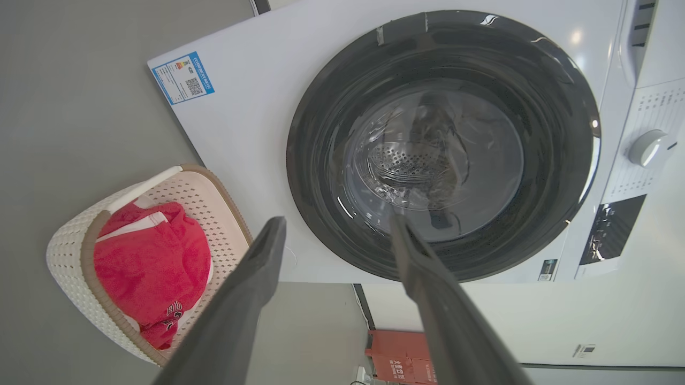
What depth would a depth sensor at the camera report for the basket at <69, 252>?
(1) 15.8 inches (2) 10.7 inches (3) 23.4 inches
(2) 10.7 inches
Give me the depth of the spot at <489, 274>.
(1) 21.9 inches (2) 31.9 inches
(1) 21.9 inches
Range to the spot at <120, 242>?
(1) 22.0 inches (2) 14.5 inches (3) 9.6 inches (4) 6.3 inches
(2) 14.5 inches
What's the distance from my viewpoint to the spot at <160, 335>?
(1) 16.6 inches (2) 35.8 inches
(1) 16.6 inches
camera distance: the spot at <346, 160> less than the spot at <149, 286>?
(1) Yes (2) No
(2) No
